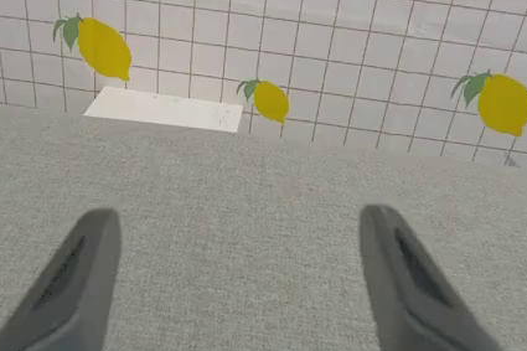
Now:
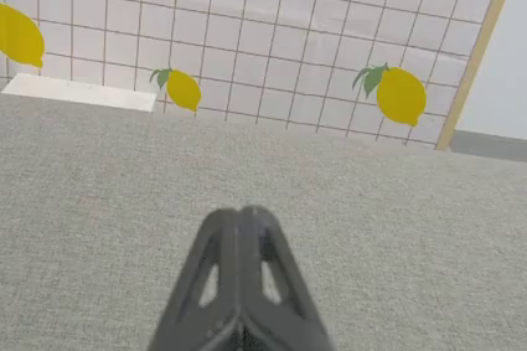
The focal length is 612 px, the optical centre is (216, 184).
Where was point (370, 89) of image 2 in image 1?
[470, 98]
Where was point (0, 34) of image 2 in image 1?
[88, 48]
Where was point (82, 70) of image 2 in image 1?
[168, 82]
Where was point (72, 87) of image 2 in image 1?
[158, 100]
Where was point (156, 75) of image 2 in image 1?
[243, 86]
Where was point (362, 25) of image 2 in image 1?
[464, 30]
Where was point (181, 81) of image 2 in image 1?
[269, 92]
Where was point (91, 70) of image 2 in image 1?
[177, 82]
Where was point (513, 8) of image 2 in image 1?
out of view
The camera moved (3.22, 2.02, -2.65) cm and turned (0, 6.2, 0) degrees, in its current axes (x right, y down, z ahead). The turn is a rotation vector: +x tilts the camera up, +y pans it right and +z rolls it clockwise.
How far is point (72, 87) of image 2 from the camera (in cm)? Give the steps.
Same point in image 1: (158, 100)
Lens distortion: small
Corrected for the turn = (158, 100) rotated by (0, -6.2, 0) degrees = (90, 99)
Disparity in x = 90 - 72 = 18 px
Pixels from centre = 90 - 216 = -126 px
Depth = (focal length · move right - pixels from centre · move ahead) / disparity = (612 · 3.22 - (-126) · (-2.65)) / 18 = (1970.64 - 333.9) / 18 = 1636.74 / 18 = 90.9 cm
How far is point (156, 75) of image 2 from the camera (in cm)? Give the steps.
Same point in image 1: (243, 86)
Lens distortion: small
Corrected for the turn = (243, 86) rotated by (0, -6.2, 0) degrees = (177, 86)
Disparity in x = 177 - 156 = 21 px
Pixels from centre = 177 - 216 = -39 px
Depth = (focal length · move right - pixels from centre · move ahead) / disparity = (612 · 3.22 - (-39) · (-2.65)) / 21 = (1970.64 - 103.35) / 21 = 1867.29 / 21 = 88.9 cm
